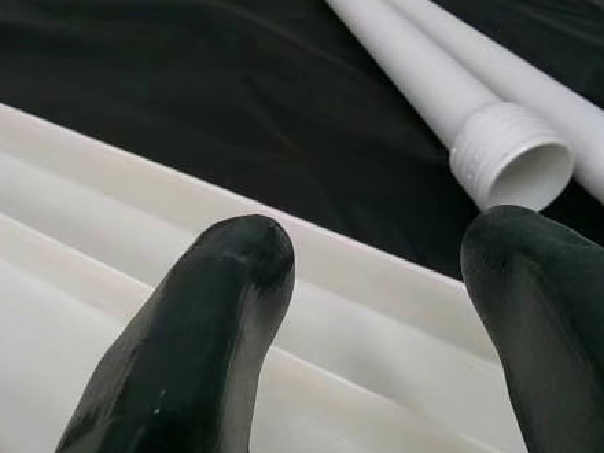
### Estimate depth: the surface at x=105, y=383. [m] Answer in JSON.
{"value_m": 0.06}

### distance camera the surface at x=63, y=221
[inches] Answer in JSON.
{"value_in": 9}

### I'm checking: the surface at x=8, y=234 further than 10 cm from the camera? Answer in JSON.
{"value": true}

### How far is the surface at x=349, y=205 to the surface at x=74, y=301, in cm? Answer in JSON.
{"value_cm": 12}

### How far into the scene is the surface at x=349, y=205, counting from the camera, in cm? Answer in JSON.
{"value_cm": 25}

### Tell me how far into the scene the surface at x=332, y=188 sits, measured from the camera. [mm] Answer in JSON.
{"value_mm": 258}

